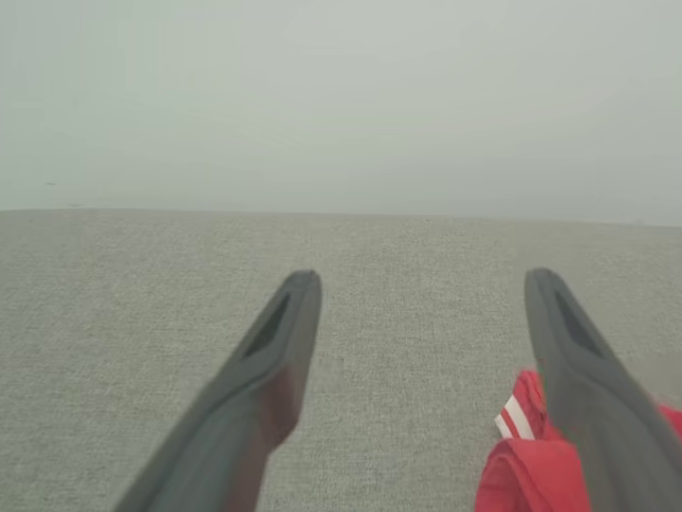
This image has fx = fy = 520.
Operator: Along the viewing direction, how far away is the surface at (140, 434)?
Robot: about 267 mm
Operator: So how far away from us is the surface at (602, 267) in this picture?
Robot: about 384 mm
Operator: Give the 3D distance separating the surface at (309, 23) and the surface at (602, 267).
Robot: about 415 mm
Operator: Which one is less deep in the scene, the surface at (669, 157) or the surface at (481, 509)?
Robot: the surface at (481, 509)
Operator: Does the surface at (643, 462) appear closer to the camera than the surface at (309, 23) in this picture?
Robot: yep
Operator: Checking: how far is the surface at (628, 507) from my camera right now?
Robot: about 57 mm
